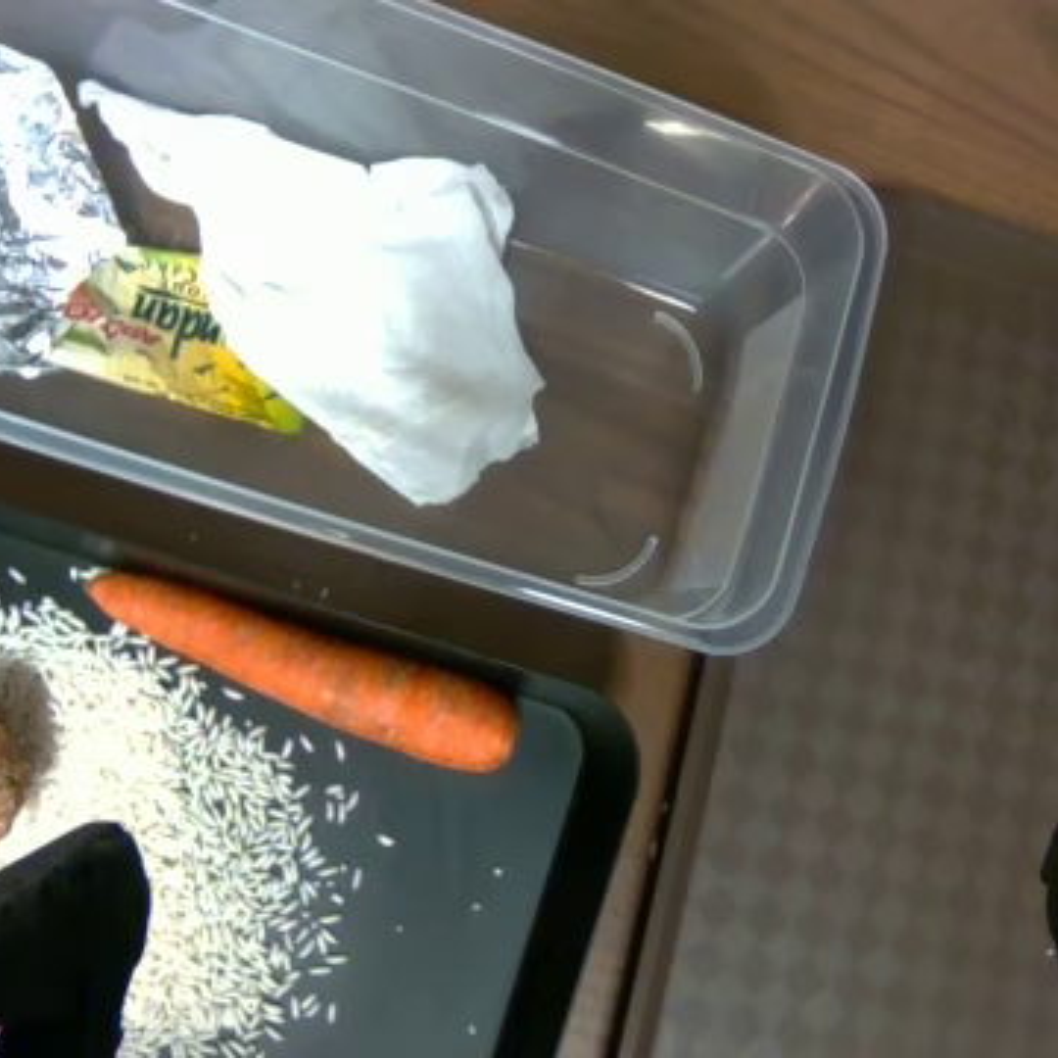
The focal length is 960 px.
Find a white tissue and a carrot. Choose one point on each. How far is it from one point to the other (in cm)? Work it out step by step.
White tissue: pixel (362, 298), depth ≈ 29.0 cm
Carrot: pixel (401, 703), depth ≈ 28.3 cm
Offset in the image plane ≈ 12.3 cm
Depth offset = 29.0 - 28.3 = 0.7 cm
Distance = √(offset in the image plane² + depth offset²) = √(12.3² + 0.7²) = 12.3 cm
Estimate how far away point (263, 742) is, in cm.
29.8
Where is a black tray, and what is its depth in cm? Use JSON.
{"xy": [486, 883], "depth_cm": 30.6}
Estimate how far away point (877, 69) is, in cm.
36.9
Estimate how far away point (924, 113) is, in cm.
37.1
